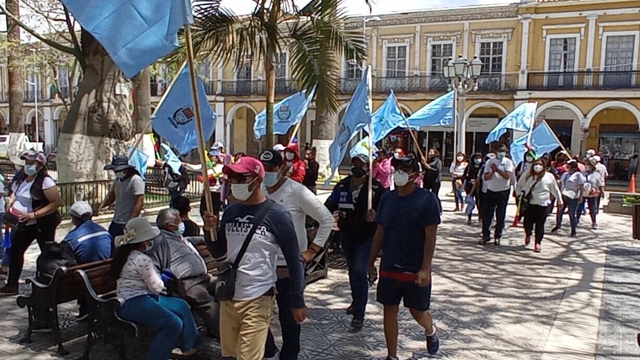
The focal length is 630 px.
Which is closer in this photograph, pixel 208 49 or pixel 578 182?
pixel 208 49

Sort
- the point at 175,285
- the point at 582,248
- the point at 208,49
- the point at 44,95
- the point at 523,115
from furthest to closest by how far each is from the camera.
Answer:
the point at 44,95 > the point at 523,115 > the point at 582,248 > the point at 208,49 > the point at 175,285

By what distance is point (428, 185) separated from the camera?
1112 cm

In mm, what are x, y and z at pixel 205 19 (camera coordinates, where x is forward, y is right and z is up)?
(8869, -1614, 2259)

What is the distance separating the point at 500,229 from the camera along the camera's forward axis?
35.0 feet

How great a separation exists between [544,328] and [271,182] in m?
3.27

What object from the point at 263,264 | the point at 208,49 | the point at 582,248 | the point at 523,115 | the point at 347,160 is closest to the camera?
the point at 263,264

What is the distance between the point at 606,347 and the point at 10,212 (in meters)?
5.98

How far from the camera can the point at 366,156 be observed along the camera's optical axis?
256 inches

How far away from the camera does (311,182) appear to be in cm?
1149

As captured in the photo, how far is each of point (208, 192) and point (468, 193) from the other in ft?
34.7

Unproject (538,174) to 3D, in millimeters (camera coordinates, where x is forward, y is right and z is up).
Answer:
(10119, 3426, 75)

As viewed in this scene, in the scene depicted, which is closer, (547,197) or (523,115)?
(547,197)

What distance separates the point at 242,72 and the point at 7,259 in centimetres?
3025

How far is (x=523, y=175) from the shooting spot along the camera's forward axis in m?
10.7

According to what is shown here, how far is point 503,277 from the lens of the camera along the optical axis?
834 centimetres

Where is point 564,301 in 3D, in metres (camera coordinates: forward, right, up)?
(7.28, 2.77, -1.38)

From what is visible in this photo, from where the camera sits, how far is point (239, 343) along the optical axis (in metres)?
3.71

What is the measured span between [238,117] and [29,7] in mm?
26659

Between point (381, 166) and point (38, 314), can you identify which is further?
point (381, 166)

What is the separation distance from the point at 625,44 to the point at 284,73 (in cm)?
1677

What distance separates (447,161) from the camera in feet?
109

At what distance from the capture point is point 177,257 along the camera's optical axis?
5097 millimetres
